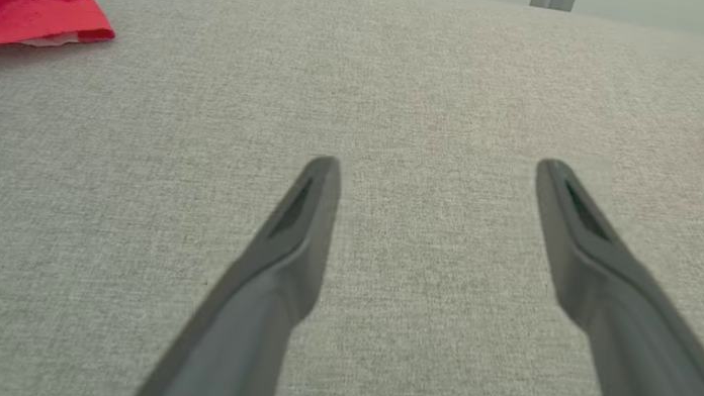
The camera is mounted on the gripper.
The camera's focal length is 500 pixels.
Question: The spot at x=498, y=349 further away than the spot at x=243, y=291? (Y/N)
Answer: Y

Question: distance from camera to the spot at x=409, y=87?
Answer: approximately 0.288 m

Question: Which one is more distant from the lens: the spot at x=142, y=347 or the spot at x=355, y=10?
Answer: the spot at x=355, y=10

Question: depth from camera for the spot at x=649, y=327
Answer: approximately 0.065 m

